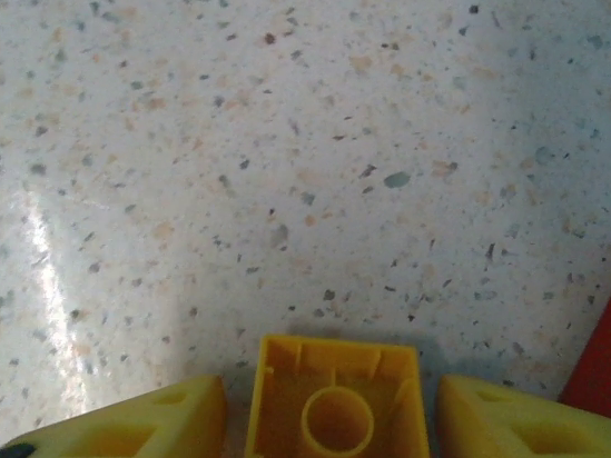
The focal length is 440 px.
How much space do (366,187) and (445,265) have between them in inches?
0.97

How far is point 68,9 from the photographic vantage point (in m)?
0.095

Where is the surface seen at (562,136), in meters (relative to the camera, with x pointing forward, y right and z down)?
(0.095, 0.058, -0.021)

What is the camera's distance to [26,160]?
0.313ft

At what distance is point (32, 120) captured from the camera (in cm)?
9.5

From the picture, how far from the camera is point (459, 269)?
0.314ft

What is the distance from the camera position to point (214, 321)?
0.315 ft

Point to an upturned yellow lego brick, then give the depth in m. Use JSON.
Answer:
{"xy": [335, 454], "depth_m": 0.075}

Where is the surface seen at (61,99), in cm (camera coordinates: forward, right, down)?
(9.5, -5.2, -2.8)

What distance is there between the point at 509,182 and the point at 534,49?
30 millimetres

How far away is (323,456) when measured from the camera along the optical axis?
0.248 ft

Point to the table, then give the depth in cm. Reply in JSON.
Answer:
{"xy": [299, 131], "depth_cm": 9.5}

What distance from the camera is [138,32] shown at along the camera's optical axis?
0.311 feet

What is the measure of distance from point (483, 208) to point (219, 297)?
62mm

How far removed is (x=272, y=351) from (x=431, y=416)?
4.0cm

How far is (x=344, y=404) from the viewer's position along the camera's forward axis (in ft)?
0.274
